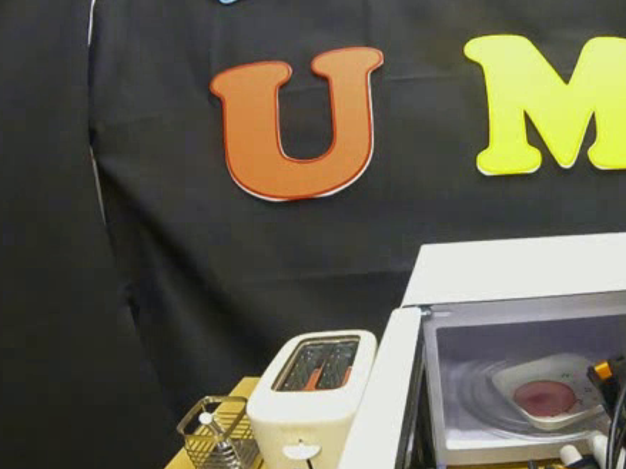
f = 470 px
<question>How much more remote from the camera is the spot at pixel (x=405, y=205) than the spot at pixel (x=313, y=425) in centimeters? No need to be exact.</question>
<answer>Roughly 36 cm.</answer>
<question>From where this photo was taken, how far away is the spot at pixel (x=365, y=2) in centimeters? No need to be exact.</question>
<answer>Roughly 71 cm.</answer>
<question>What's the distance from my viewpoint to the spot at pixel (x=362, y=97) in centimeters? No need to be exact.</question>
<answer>Roughly 72 cm.</answer>
